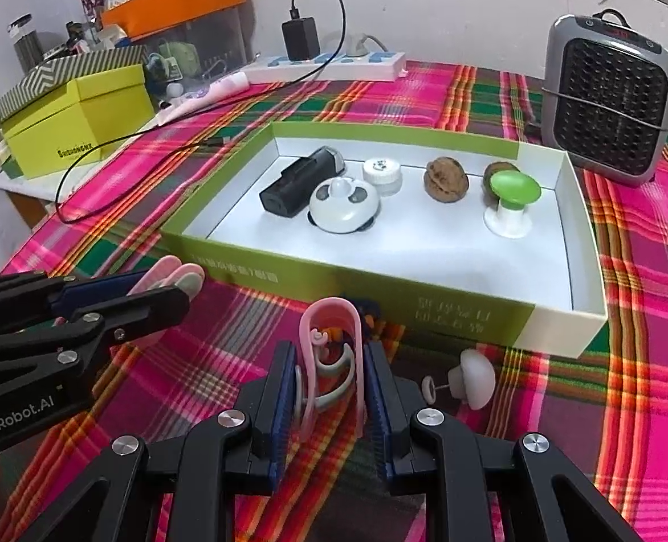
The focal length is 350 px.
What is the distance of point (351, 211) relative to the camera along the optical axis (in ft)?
0.698

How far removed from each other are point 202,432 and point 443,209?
0.661 feet

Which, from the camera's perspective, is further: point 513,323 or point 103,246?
point 103,246

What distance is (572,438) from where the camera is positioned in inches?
4.61

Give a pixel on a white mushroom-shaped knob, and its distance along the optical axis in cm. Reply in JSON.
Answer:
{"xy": [475, 376], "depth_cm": 12.6}

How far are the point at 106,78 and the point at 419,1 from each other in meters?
0.511

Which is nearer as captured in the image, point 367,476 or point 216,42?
point 367,476

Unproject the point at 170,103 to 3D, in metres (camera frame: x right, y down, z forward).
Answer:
(-0.268, -0.275, 0.485)

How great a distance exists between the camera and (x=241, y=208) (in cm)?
25.5

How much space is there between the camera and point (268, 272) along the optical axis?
179 mm

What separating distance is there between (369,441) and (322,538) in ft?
0.154

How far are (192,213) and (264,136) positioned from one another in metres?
0.099

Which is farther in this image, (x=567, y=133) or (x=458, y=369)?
(x=567, y=133)

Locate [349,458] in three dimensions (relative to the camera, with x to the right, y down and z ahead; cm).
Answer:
(0.7, 7.8, 13.2)

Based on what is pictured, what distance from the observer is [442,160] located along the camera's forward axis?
0.218 metres

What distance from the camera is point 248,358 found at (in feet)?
0.564

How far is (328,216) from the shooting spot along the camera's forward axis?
218mm

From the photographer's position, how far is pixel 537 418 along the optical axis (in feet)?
0.419
